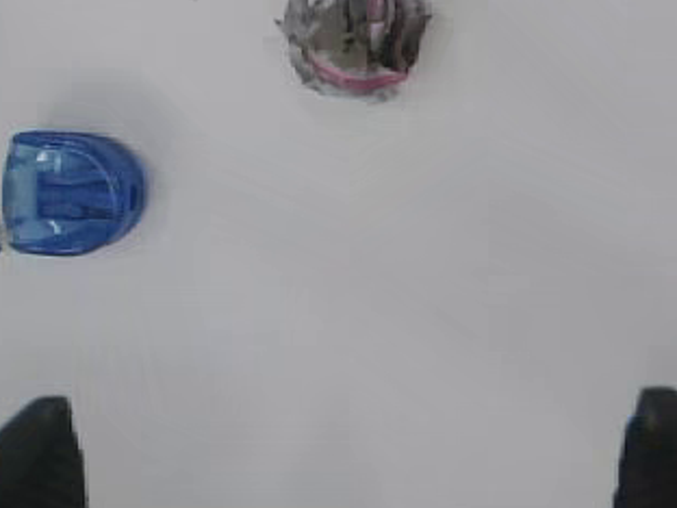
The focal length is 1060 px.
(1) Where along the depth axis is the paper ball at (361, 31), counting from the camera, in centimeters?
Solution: Its depth is about 28.2 centimeters.
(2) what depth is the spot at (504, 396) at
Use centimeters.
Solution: I'd say 32.0 centimeters.
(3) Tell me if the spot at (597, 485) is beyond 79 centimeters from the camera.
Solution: no
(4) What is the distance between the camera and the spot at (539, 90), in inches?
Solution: Roughly 12.0 inches.
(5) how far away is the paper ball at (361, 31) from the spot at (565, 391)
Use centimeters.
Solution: ~12.2 centimeters
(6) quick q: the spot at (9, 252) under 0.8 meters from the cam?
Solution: yes
